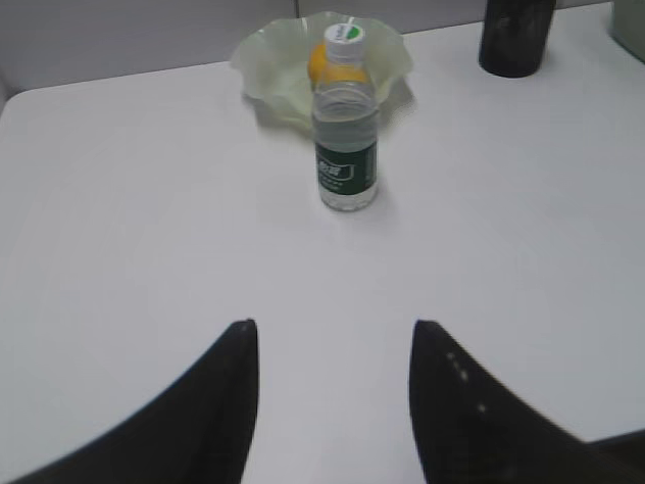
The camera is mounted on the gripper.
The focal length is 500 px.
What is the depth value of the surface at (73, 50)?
64.3 cm
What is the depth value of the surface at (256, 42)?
62.8 cm
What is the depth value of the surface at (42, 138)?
59.2 cm
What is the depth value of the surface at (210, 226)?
48.2 cm
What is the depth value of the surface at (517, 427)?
7.6 cm
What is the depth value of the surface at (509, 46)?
60.7 cm
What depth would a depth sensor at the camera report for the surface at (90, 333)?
41.1 cm
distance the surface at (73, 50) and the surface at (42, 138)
13.5 cm
